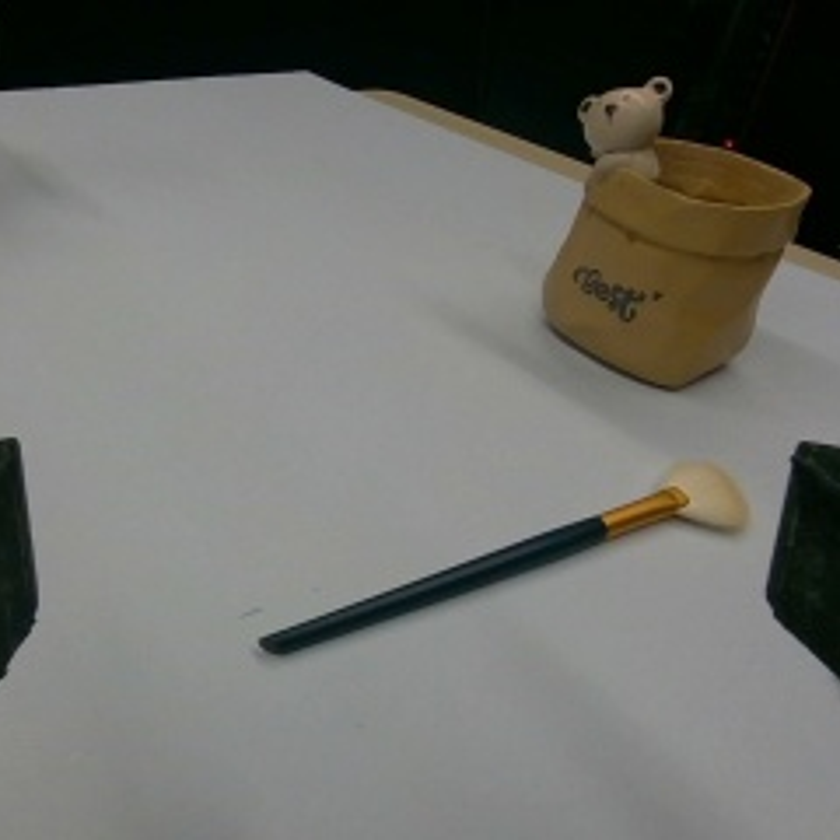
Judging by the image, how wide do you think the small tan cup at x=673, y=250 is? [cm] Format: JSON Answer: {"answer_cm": 7.3}
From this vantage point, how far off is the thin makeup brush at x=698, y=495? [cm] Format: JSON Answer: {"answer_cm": 24.2}
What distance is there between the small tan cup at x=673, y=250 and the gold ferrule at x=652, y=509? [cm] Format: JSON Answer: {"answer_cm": 10.0}
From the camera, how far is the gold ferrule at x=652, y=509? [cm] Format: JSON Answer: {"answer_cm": 23.2}
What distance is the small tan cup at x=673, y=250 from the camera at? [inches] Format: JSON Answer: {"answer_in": 10.7}
